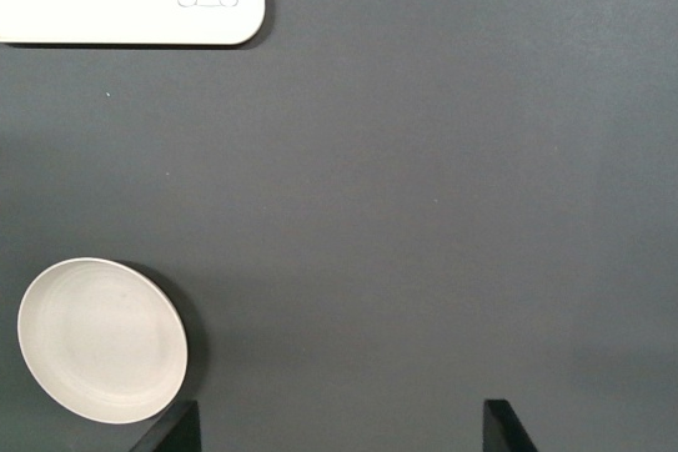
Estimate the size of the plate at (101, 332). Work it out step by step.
True size ≈ 19.3 cm
Edge pixels: (19, 340), (185, 340)
Size in the image = 185 - 19 = 166 px
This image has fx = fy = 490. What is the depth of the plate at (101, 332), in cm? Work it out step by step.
Distance from the camera = focal length * true size / size in the image = 490 * 19.3 / 166 = 57.0 cm
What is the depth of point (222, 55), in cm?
47.4
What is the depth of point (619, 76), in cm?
44.5
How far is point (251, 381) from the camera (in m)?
0.56
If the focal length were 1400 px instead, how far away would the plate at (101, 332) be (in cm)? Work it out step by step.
Distance from the camera = focal length * true size / size in the image = 1400 * 19.3 / 166 = 162.8 cm
